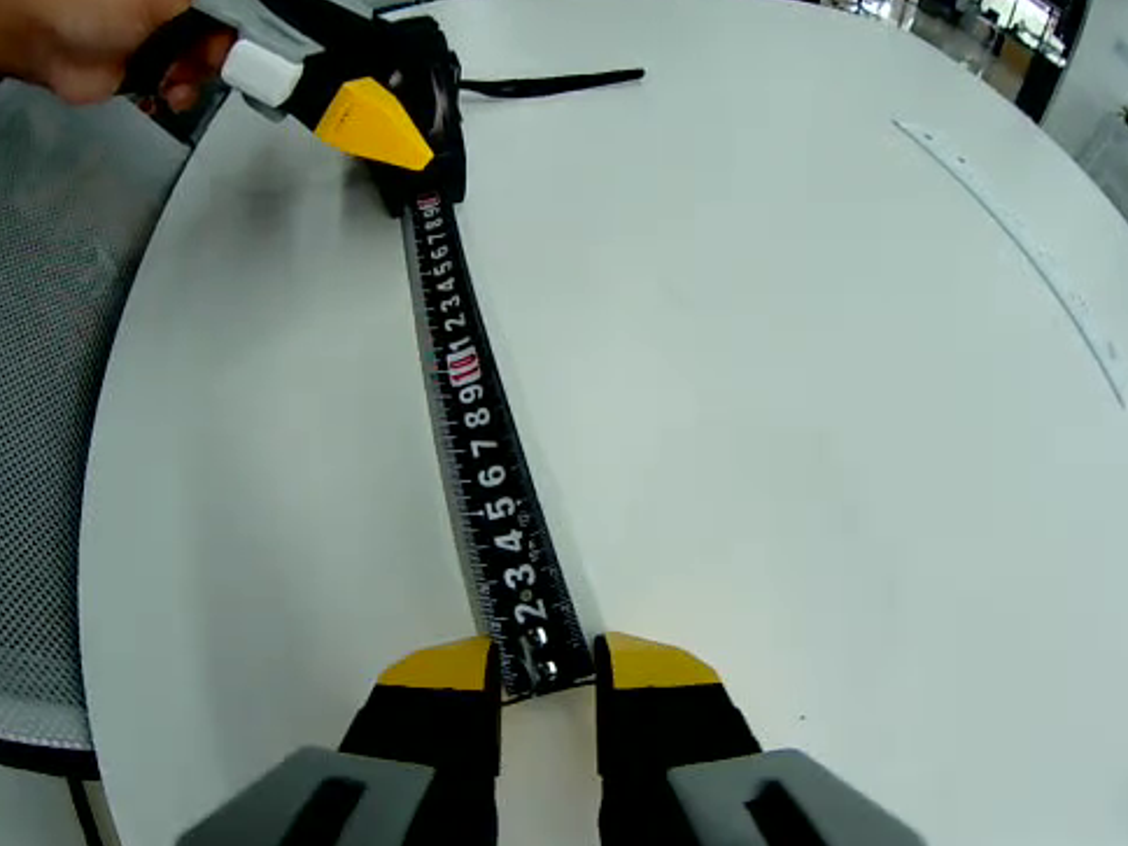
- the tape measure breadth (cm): 2.3
